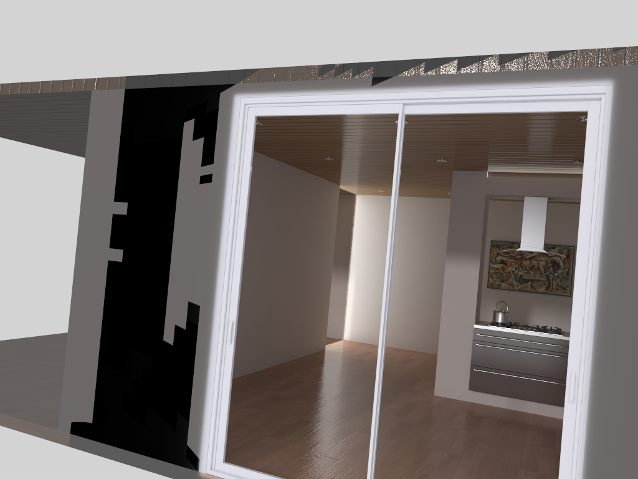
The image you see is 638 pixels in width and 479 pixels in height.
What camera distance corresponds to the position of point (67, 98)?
4.77m

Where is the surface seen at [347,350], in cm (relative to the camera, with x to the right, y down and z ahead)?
(47, 183, 915)

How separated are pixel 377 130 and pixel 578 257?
7.70ft

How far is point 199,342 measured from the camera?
12.7ft

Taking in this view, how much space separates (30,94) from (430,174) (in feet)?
15.2

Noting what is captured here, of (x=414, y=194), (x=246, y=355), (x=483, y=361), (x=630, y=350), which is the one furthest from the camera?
(x=414, y=194)

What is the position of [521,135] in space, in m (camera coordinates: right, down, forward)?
(1.69, -0.87, 4.62)

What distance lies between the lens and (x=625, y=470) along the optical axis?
2798 millimetres

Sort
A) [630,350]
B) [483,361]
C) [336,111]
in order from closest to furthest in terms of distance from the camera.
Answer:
[630,350] → [336,111] → [483,361]

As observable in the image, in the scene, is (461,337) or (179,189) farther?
(461,337)

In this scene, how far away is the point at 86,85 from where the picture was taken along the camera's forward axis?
444cm

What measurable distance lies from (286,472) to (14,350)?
473 centimetres

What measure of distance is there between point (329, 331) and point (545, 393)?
16.0ft

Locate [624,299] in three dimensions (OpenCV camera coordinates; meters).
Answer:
(1.57, 0.31, 2.84)

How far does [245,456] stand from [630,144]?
130 inches

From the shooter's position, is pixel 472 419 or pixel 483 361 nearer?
pixel 472 419

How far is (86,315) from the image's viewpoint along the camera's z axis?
4298 mm

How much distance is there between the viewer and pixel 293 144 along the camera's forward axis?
5.91m

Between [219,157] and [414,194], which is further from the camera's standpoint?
[414,194]

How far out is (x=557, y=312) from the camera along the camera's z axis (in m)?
8.80

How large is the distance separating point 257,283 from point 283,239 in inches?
32.6

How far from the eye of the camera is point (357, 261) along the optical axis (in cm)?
1019

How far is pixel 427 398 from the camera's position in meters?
6.43
